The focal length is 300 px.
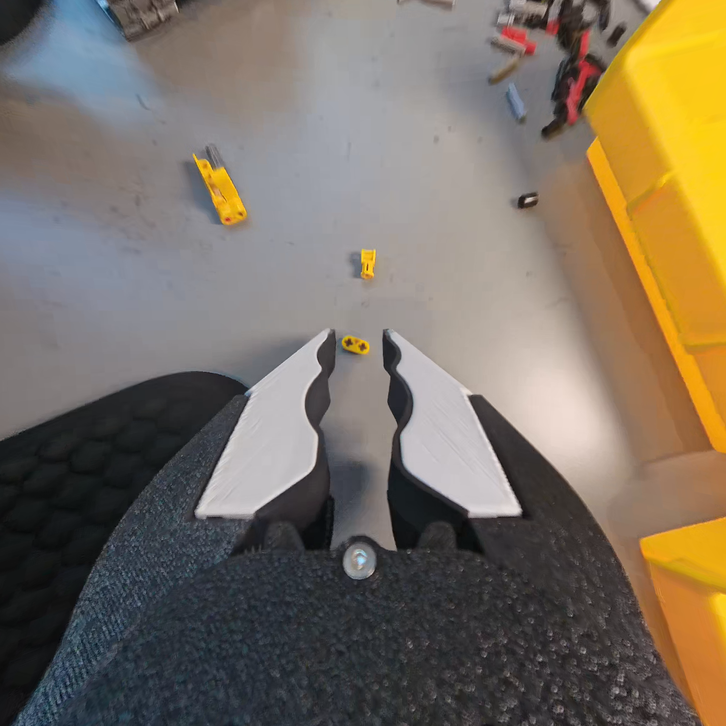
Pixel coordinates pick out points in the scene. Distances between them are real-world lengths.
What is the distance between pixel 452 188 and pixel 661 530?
0.715ft

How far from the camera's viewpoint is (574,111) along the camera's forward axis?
0.190 meters

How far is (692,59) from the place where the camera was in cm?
14.5

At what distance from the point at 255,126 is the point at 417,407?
0.211 metres

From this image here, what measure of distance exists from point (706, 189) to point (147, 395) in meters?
0.266

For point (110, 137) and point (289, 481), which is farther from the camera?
point (110, 137)

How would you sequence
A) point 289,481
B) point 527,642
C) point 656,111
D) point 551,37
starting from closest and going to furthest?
point 527,642, point 289,481, point 656,111, point 551,37

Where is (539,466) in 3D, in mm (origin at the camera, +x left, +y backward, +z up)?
(-42, -72, -25)

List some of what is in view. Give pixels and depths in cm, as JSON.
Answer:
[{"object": "table", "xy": [118, 275], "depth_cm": 17.8}, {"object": "tiny yellow link", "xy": [355, 344], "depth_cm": 16.7}]

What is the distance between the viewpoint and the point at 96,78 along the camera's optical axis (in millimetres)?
198

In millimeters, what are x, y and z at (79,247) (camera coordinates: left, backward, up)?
(168, -180, 69)

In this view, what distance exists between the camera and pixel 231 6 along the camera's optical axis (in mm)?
207

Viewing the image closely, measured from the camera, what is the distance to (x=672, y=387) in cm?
16.7

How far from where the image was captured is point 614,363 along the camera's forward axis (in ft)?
0.556

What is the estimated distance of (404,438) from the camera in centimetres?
7.9

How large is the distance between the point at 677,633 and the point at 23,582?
27.3 centimetres

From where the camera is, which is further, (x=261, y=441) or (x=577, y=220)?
(x=577, y=220)

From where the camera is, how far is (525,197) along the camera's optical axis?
0.178 m
